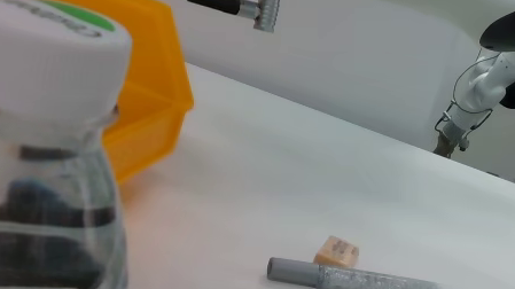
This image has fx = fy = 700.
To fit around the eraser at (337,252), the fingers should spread 0.027 m.
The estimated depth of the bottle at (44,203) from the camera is 0.166 m.
